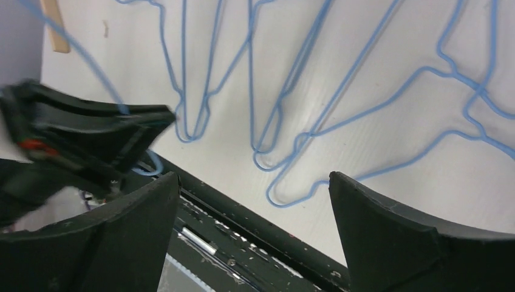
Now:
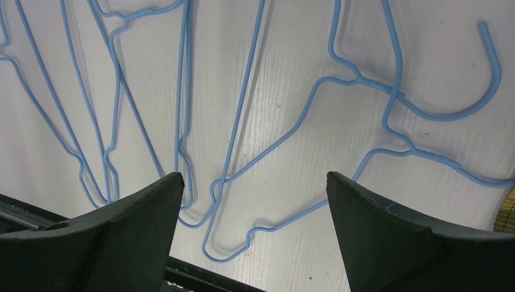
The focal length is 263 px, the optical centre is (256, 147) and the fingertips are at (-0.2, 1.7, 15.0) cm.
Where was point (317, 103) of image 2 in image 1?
[412, 86]
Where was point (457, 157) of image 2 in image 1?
out of view
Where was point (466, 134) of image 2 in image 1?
out of view
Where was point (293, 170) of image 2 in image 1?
[373, 137]
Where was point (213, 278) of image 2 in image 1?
[256, 228]
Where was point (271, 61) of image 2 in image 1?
[382, 50]
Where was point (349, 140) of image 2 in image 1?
[430, 119]
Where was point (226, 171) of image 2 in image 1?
[315, 127]
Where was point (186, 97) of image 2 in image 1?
[299, 63]
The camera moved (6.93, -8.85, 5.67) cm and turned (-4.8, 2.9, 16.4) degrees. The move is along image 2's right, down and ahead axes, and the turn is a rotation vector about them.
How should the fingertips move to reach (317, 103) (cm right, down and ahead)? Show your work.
Same point in image 1: (412, 86)
Lens distortion: small
Corrected for the turn = (412, 86) rotated by (4.8, -2.9, -16.4) degrees = (373, 24)
Shift in y = 24 − 103 = -79 px
Pixels from centre = 24 − 147 = -123 px
Depth = (focal length × move down − pixels from centre × move ahead) ÷ shift = (263 × (-8.85) − (-123) × 5.67) ÷ (-79) = (-2327.55 − (-697.41)) ÷ (-79) = -1630.14 ÷ (-79) = 20.6 cm
Right of the camera = (x − centre x) × depth ÷ focal length = (317 − 256) × 20.6 ÷ 263 = 4.8 cm
Down from the camera = (y − centre y) × depth ÷ focal length = (103 − 147) × 20.6 ÷ 263 = -3.4 cm
From the fingertips = (right, down, depth) − fingertips = (4.8, -3.4, 20.6) − (-0.2, 1.7, 15.0) = (5.0, -5.1, 5.6) cm
Would the fingertips close on that exact spot? no
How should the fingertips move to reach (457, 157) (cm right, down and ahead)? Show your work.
Same point in image 1: out of view, so can't triangulate
Depth ≈ 18.4 cm
Right of the camera ≈ 14.2 cm
Down from the camera ≈ 0.8 cm
From the fingertips = (right, down, depth) − fingertips = (14.2, 0.8, 18.4) − (-0.2, 1.7, 15.0) = (14.4, -0.9, 3.4) cm
Would the fingertips close on that exact spot? no
